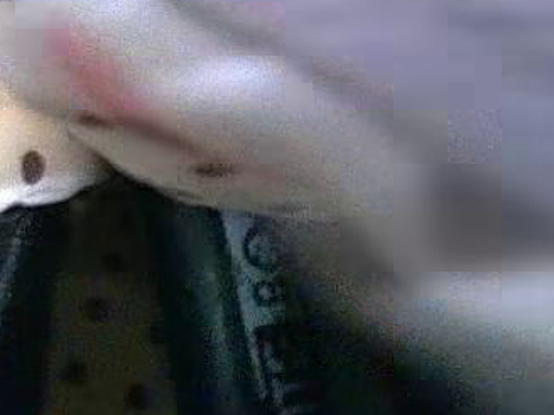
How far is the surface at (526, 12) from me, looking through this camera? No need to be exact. Roughly 0.11 m
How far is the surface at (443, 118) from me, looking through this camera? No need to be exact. Roughly 0.09 m
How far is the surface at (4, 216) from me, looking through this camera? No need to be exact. Roughly 0.07 m
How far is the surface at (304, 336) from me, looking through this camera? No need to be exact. Roughly 0.07 m
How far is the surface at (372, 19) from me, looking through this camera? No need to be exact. Roughly 0.10 m
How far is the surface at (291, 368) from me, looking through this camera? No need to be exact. Roughly 0.07 m
